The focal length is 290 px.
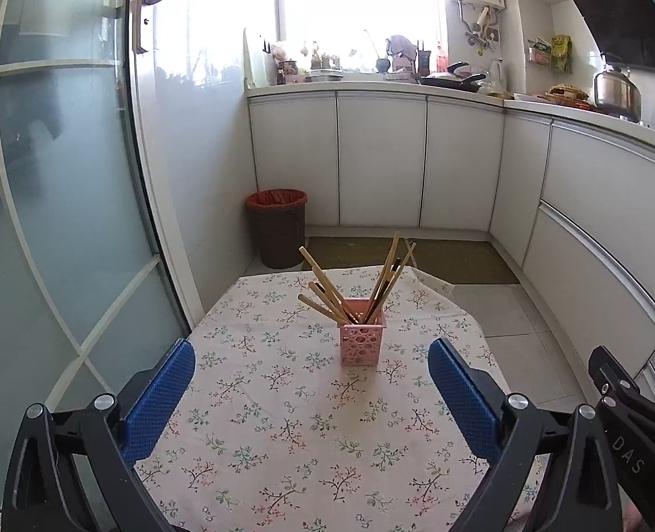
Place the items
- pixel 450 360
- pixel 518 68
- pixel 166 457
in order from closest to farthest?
pixel 450 360, pixel 166 457, pixel 518 68

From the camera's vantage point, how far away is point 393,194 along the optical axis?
131.8 centimetres

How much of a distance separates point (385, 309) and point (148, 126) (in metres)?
0.597

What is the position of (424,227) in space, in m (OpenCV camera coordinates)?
(0.494, -0.193, 1.404)

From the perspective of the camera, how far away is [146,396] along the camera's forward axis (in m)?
0.069

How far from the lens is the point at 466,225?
1366 millimetres

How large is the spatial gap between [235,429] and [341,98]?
123.0cm

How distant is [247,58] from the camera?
39.75 inches

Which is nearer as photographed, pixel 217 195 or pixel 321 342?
pixel 321 342

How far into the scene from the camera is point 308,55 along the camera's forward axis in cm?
144.9

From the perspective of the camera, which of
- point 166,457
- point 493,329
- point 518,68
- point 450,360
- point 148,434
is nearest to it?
point 148,434

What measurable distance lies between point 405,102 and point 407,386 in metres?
1.131

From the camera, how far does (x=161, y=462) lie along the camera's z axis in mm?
302

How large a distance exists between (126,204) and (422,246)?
4.238 feet

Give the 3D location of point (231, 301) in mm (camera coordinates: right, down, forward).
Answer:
(-228, 85, 656)

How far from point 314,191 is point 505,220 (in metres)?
0.941

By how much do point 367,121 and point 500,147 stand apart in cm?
66.5

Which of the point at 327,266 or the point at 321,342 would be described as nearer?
the point at 321,342

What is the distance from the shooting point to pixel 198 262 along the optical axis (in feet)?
2.719

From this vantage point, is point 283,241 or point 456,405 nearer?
point 456,405

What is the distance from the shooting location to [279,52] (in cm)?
139.5

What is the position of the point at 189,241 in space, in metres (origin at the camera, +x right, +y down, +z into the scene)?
(-0.402, -0.070, 0.771)

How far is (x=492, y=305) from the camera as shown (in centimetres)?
99.3
